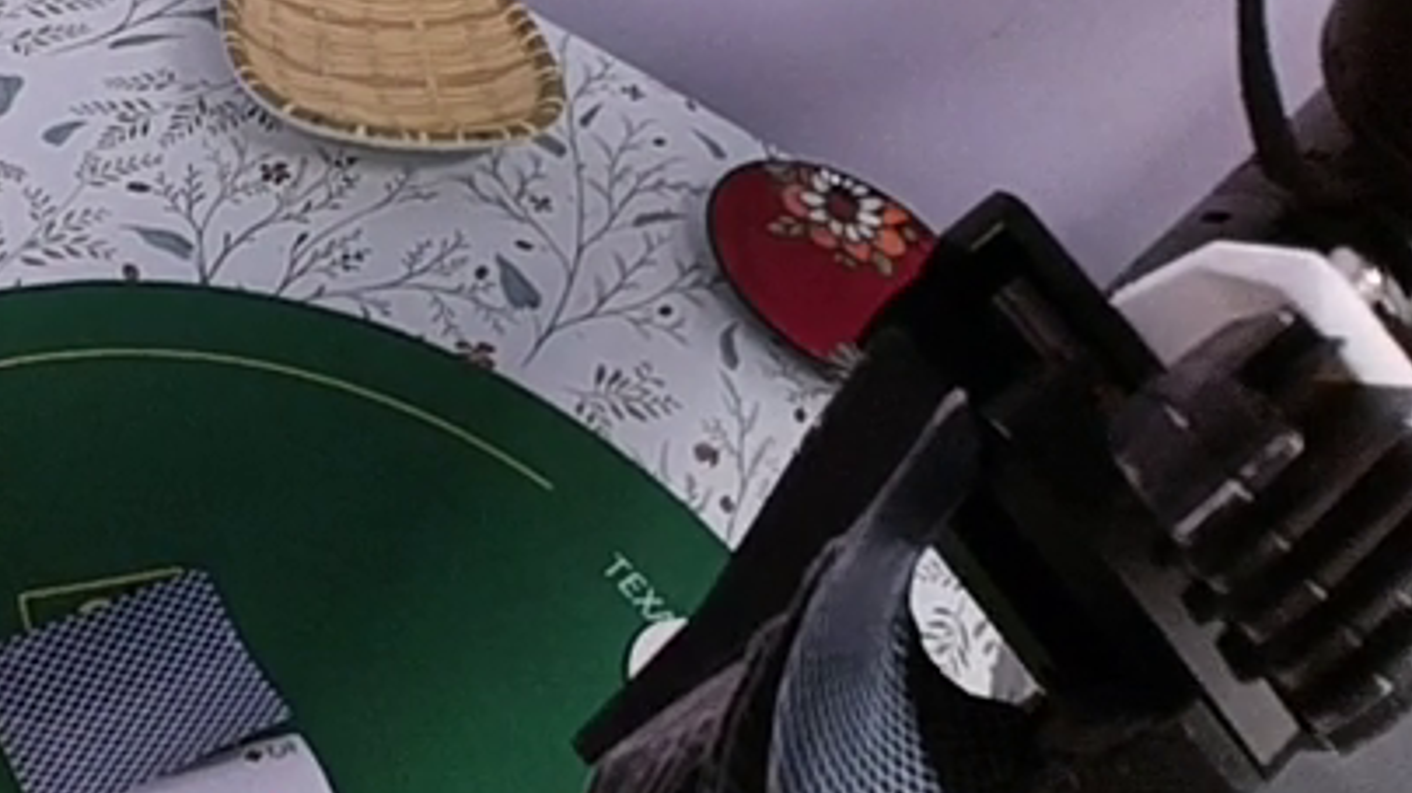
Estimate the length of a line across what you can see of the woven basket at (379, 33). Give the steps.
True size ≈ 16.5 cm
Opposite edges: (221, 11), (547, 51)
Size in the image = sqrt((547 - 221)^2 + (51 - 11)^2) = 328 px
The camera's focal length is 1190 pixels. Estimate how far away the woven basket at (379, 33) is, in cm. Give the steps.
Depth = focal length * true size / size in the image = 1190 * 16.5 / 328 = 59.9 cm
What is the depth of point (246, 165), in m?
0.516
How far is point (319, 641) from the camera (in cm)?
37.1
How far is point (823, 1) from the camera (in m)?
0.681
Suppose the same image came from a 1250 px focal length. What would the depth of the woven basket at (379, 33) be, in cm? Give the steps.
Depth = focal length * true size / size in the image = 1250 * 16.5 / 328 = 62.9 cm
